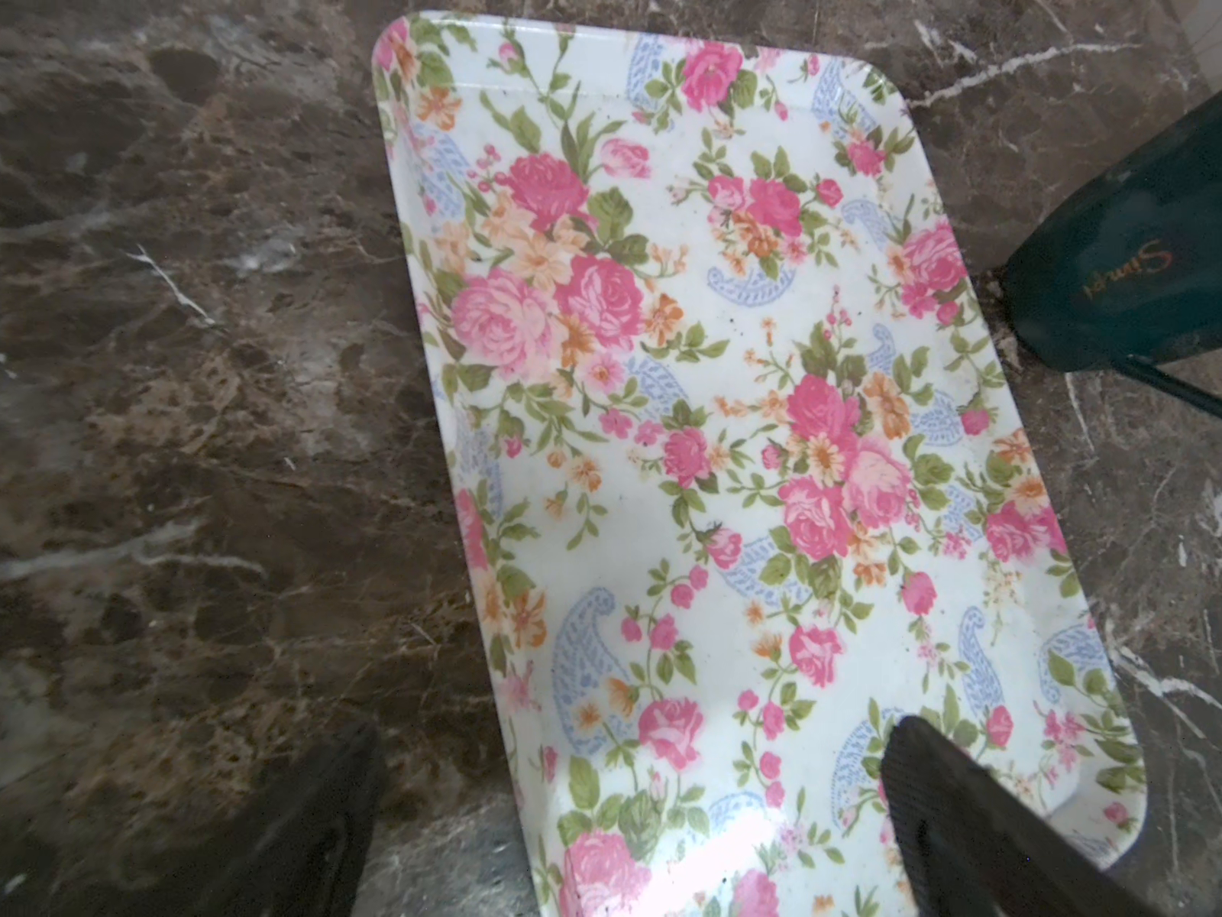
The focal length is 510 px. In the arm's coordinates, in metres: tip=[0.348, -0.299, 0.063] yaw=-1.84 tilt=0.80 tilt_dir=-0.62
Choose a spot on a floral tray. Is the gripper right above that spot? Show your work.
Floral tray: pixel (767, 545)
Going straight down, the gripper lands at: (566, 712)
Gap right in the image ≈ 0.066 m
Gap up in the image ≈ 0.044 m
Image right, in the arm's axes = (cos(yaw), sin(yaw)) = (cos(-1.84), sin(-1.84)) = (-0.266, -0.964)
Image up, in the arm's axes = (-sin(yaw), cos(yaw)) = (0.964, -0.266)
Move = gap right · image right + gap up · image up = 0.066 · (-0.266, -0.964) + 0.044 · (0.964, -0.266) = (0.025, -0.075) m
New position = tip + move = (0.348, -0.299) + (0.025, -0.075) = (0.373, -0.374) m
Distance to move = √(0.025² + (-0.075)²) = 0.079 m
Lined up (within 0.02 m)? 0.079 ≥ 0.02, so no
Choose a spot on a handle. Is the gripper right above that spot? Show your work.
Handle: pixel (1158, 383)
Going straight down, the gripper lands at: (566, 712)
Gap right in the image ≈ 0.222 m
Gap up in the image ≈ 0.102 m
Image right, in the arm's axes = (cos(yaw), sin(yaw)) = (cos(-1.84), sin(-1.84)) = (-0.266, -0.964)
Image up, in the arm's axes = (-sin(yaw), cos(yaw)) = (0.964, -0.266)
Move = gap right · image right + gap up · image up = 0.222 · (-0.266, -0.964) + 0.102 · (0.964, -0.266) = (0.039, -0.241) m
New position = tip + move = (0.348, -0.299) + (0.039, -0.241) = (0.387, -0.540) m
Distance to move = √(0.039² + (-0.241)²) = 0.244 m
Lined up (within 0.02 m)? 0.244 ≥ 0.02, so no
